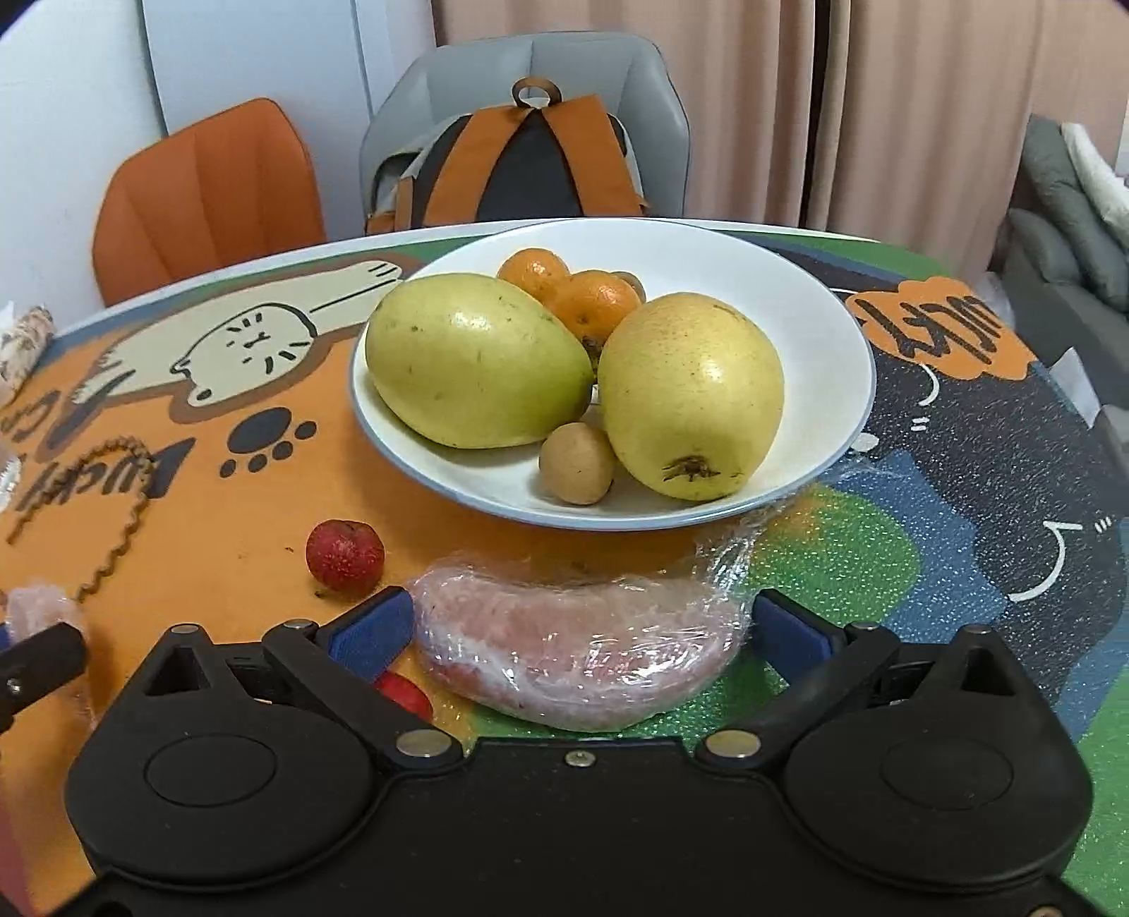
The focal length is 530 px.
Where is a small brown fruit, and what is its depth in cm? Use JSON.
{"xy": [578, 460], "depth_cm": 16.4}
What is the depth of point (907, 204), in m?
1.265
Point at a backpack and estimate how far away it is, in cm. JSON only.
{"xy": [519, 160], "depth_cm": 56.3}
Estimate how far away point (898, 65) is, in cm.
93.3
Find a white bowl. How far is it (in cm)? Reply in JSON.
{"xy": [820, 345], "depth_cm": 20.1}
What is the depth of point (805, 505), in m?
0.184
